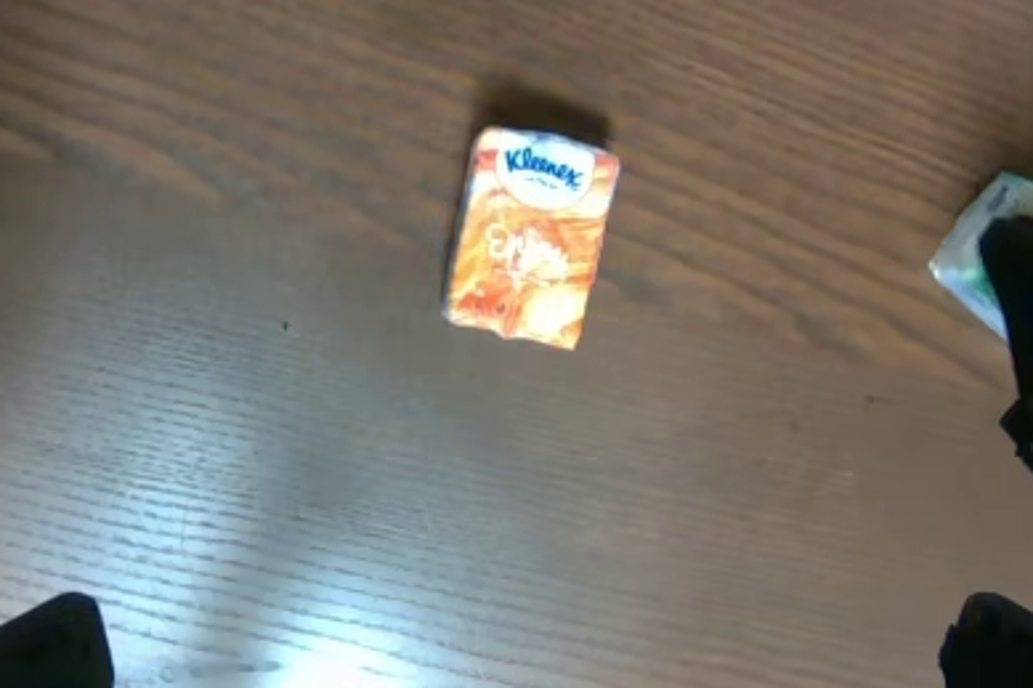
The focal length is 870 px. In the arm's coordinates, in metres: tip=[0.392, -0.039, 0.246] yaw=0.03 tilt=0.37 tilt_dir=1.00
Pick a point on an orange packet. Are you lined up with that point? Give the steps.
Orange packet: at (545, 179)
Where the gripper would land: (381, 330)
Gap right in the image ~ 0.058 m
Gap up in the image ~ 0.058 m
Image right, in the arm's axes = (cos(yaw), sin(yaw)) = (cos(0.03), sin(0.03)) = (1.000, 0.030)
Image up, in the arm's axes = (-sin(yaw), cos(yaw)) = (-0.030, 1.000)
Move = gap right * image right + gap up * image up = 0.058 * (1.000, 0.030) + 0.058 * (-0.030, 1.000) = (0.056, 0.060) m
Target = tip + move = (0.392, -0.039) + (0.056, 0.060) = (0.448, 0.021) m
Distance to move = sqrt(0.056**2 + 0.060**2) = 0.082 m
Lined up (within 0.02 m)? 0.082 >= 0.02, so no
